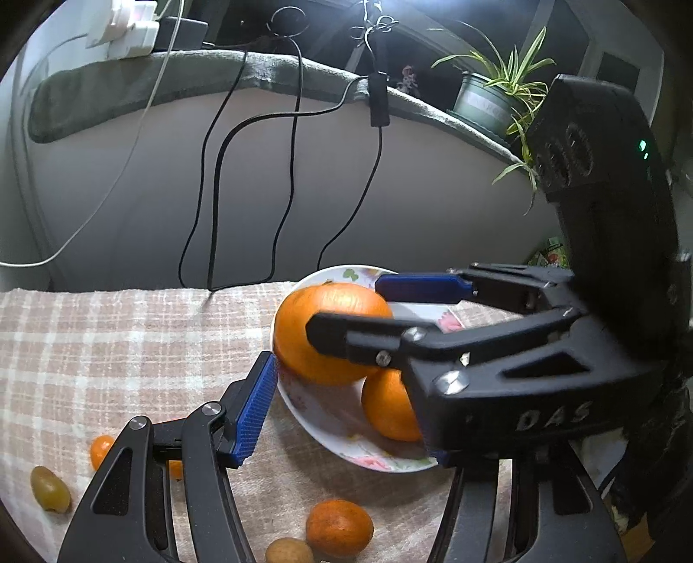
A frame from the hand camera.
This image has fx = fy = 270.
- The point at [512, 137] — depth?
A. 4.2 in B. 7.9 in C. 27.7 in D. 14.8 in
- D
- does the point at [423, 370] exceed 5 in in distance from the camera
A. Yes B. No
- B
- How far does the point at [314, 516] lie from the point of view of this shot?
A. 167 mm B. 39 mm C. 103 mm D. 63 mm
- C
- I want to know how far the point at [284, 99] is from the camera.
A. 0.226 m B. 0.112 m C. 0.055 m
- A
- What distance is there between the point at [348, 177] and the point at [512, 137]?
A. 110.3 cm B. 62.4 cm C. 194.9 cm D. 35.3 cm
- D
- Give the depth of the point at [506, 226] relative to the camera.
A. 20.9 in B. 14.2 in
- A
